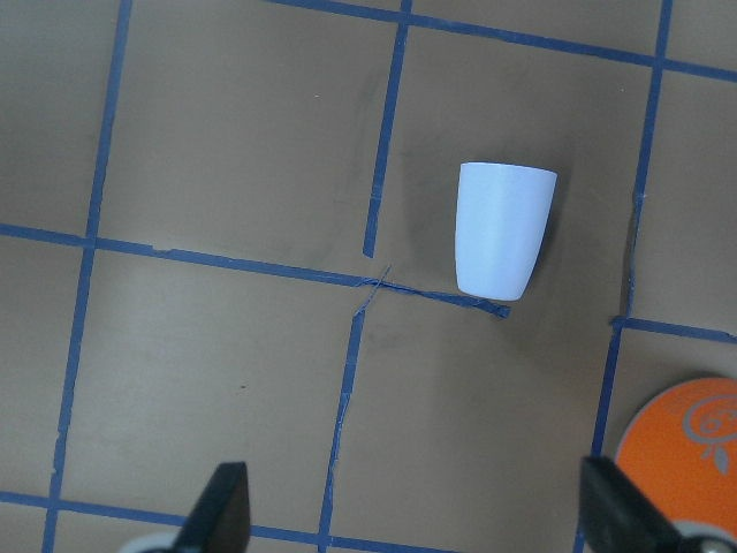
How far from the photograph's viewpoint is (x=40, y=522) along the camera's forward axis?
18.93 inches

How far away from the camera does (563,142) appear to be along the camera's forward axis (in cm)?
48.4

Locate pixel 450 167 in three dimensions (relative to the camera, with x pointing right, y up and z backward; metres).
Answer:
(0.073, 0.100, -0.482)

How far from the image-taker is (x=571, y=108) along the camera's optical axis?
19.01 inches

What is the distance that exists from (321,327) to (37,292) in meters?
0.254

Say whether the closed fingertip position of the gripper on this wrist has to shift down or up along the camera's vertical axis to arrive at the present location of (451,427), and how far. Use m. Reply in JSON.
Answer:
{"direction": "down", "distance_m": 0.079}

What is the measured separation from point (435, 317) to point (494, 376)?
3.02 inches

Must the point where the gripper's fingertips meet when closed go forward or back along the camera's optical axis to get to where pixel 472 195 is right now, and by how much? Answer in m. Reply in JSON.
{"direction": "forward", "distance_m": 0.265}

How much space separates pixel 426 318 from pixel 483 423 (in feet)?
0.361

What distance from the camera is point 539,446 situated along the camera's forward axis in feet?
1.617

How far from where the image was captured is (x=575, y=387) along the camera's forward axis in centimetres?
49.2

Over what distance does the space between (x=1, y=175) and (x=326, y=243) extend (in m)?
0.292

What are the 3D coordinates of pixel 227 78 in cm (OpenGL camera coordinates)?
(-12.6, 17.6, -47.1)

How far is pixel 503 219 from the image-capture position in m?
0.416

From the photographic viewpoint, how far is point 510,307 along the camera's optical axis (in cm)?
48.8

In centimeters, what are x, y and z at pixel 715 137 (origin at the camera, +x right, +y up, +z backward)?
(31.7, 12.9, -48.8)

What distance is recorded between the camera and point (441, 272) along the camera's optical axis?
0.485 meters

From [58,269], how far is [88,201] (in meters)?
0.066

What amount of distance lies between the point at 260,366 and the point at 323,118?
0.229m

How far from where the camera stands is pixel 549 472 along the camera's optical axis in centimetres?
49.4

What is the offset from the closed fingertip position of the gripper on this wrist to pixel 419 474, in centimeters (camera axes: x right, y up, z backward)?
(3.3, -12.2, -33.0)

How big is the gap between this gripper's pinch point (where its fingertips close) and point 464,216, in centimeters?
30.1
